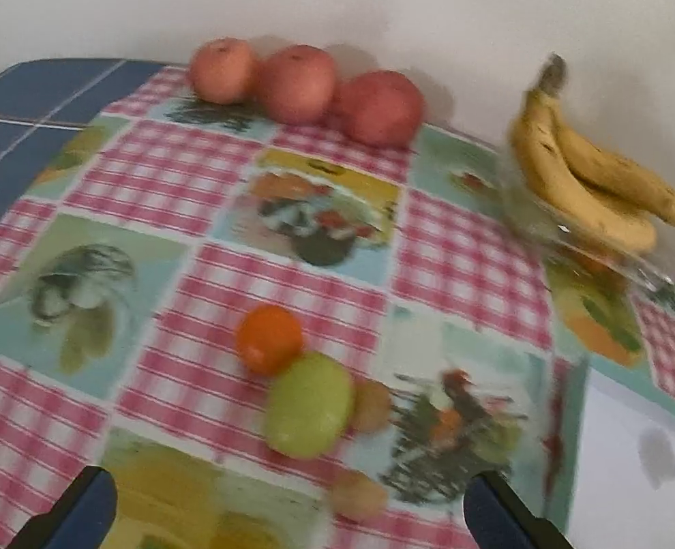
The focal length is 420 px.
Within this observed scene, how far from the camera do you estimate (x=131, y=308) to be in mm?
228

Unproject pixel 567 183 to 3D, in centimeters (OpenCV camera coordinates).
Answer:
(17.8, -7.6, 28.5)

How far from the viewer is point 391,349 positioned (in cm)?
24.6

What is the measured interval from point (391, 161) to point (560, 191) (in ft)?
0.507

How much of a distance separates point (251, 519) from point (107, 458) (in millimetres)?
80

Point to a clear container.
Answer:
[543, 221]

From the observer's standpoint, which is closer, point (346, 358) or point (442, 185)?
point (346, 358)

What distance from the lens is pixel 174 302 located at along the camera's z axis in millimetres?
237

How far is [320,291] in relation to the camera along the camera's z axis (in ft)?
0.854

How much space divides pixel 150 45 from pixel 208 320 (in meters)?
0.407

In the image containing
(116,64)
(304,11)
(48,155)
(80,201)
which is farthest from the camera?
(116,64)

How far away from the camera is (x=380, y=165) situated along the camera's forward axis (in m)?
0.368

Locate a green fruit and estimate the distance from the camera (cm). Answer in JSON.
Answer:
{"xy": [309, 404], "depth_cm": 18.1}

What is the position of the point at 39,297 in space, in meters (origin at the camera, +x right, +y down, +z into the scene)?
(-0.188, 0.008, 0.219)

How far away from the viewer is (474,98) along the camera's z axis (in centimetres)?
41.5

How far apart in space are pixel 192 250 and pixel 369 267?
11.7cm

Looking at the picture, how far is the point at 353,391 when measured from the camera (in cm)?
20.5

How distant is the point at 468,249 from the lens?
1.025 ft

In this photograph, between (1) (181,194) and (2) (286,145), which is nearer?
(1) (181,194)
